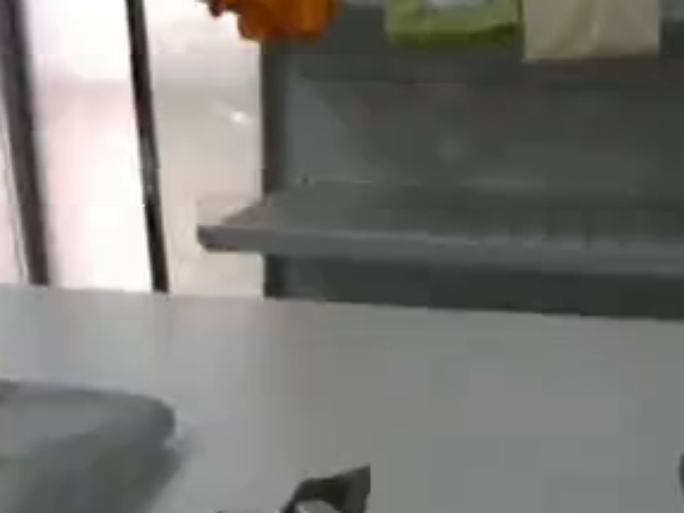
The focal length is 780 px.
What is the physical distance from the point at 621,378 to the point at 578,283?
1.058 metres

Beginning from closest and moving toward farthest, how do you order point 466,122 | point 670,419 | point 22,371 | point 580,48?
point 670,419, point 22,371, point 580,48, point 466,122

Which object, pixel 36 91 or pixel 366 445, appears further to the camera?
pixel 36 91

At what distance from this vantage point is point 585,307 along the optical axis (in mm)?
1473

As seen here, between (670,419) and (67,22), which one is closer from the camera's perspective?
(670,419)

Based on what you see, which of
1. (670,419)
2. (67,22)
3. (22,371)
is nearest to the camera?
(670,419)

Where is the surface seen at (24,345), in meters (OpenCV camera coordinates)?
(-0.212, 0.063, 0.585)

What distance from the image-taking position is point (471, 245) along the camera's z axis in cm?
114.1

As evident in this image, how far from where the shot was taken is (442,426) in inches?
16.03

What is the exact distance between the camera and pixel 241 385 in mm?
485

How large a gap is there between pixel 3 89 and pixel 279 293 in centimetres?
86.6

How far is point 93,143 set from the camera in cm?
197.9

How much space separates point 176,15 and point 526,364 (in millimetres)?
1540

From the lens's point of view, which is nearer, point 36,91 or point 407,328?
point 407,328

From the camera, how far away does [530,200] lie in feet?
4.480

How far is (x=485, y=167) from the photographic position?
1495mm

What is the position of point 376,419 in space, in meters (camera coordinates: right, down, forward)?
(0.020, 0.089, 0.424)

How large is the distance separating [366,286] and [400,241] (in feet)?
1.363

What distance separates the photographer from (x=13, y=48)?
77.95 inches

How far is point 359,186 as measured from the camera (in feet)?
5.013

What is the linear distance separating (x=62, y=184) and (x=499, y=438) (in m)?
1.813

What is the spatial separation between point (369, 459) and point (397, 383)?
92 millimetres

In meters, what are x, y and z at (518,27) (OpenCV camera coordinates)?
(0.244, -0.315, 1.061)
